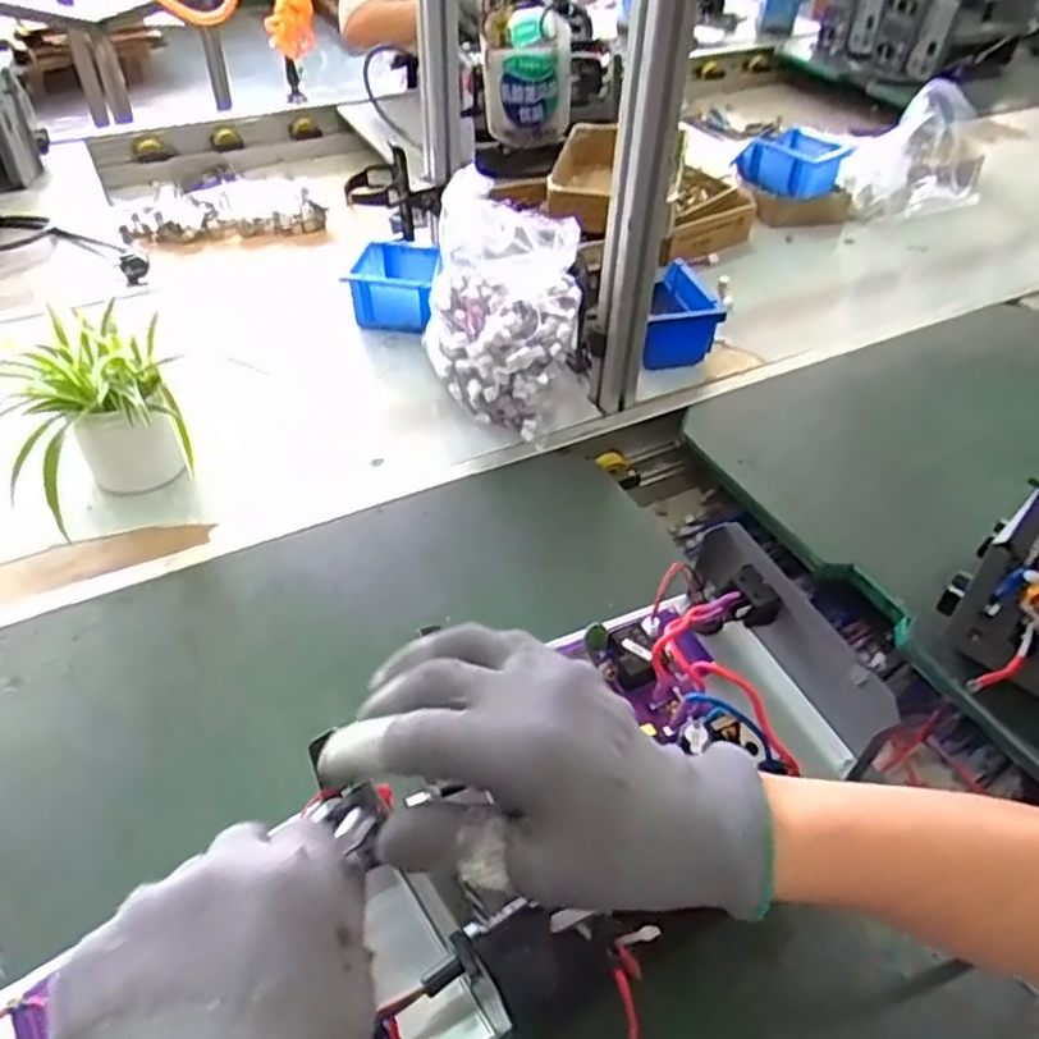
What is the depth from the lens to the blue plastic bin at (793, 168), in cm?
125.1
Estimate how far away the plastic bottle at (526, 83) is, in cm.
58.1
